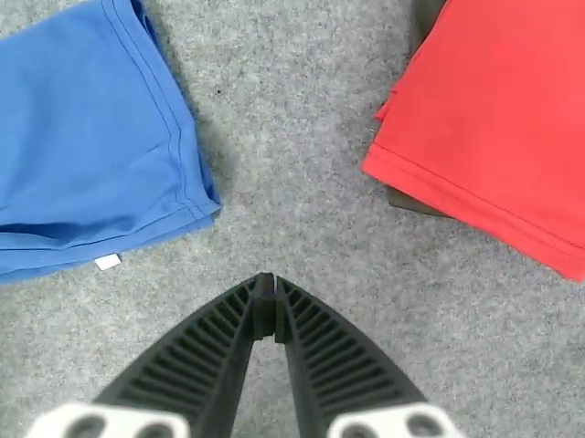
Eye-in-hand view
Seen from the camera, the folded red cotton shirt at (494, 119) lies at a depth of 23.5 centimetres.
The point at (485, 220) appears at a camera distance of 24.6 centimetres.
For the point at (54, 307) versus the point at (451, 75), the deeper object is the point at (54, 307).
